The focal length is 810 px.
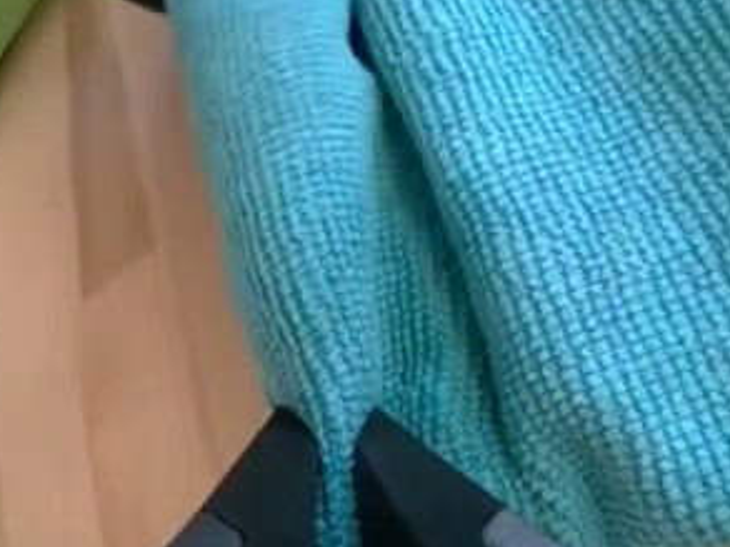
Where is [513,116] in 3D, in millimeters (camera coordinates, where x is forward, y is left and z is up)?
(118, -20, 22)

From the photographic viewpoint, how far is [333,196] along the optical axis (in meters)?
0.110

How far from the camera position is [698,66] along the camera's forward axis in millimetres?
114

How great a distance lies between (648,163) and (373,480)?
0.059 m

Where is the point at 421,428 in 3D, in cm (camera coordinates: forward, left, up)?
(10.7, -0.7, -2.0)

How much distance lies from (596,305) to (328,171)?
39 mm

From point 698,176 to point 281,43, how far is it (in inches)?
2.33

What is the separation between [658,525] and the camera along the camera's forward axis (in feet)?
0.333

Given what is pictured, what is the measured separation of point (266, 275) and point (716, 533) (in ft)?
0.202

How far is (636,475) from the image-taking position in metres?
0.102

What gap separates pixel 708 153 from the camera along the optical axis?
0.368 ft

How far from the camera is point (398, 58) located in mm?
122

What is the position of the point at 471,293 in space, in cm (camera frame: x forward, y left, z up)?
(11.4, -1.4, -0.3)

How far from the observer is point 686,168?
0.113 meters

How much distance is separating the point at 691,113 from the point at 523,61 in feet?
0.076

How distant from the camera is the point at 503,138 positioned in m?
0.117

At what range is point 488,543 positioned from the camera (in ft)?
0.230

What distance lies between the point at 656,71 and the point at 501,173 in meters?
0.025
